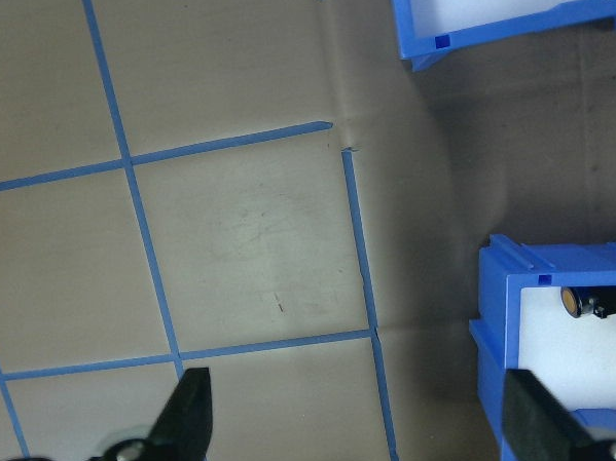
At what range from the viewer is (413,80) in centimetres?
48.2

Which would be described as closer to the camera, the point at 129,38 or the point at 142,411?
the point at 129,38

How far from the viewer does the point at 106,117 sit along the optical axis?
52.6 centimetres

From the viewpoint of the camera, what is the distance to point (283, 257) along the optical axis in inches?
21.24

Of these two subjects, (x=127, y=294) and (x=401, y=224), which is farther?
(x=127, y=294)

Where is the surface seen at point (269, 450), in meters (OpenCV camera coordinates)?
(-0.048, 0.276, 0.599)

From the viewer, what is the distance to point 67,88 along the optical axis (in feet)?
1.716

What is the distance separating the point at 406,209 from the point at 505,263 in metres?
0.124

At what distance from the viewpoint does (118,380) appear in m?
0.601

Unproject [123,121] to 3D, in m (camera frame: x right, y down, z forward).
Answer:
(-0.203, -0.120, 0.524)

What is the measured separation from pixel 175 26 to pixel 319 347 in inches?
15.29

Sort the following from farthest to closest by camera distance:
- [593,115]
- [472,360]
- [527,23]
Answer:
[472,360]
[593,115]
[527,23]

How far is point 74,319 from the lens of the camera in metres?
0.588

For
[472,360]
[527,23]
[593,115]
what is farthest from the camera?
[472,360]

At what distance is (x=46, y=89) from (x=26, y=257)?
202 mm

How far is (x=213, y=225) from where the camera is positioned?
0.540 metres

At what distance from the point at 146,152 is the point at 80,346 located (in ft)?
0.863

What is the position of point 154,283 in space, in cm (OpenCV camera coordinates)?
(-18.2, 6.3, 56.5)

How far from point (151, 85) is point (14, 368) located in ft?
1.336

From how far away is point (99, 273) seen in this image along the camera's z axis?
570 mm

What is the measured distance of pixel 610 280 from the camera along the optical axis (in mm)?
366

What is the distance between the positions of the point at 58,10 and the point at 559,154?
547 millimetres

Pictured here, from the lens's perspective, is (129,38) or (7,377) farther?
(7,377)
